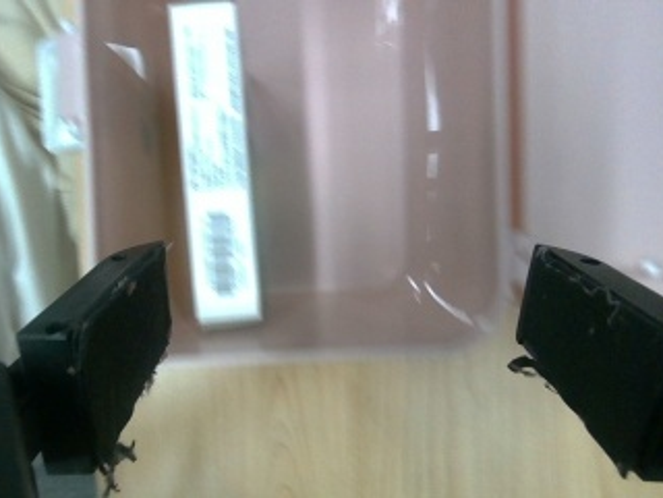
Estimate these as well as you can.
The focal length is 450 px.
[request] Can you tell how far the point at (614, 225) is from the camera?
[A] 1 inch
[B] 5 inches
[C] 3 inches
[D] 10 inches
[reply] D
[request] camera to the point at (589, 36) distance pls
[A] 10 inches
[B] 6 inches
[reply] A
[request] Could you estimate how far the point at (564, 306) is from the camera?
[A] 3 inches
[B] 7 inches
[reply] A
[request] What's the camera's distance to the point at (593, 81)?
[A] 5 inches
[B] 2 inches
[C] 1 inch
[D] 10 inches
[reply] D
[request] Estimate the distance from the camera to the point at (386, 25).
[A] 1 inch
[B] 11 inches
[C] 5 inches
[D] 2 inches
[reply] B
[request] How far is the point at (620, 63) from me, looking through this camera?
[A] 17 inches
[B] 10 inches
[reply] B
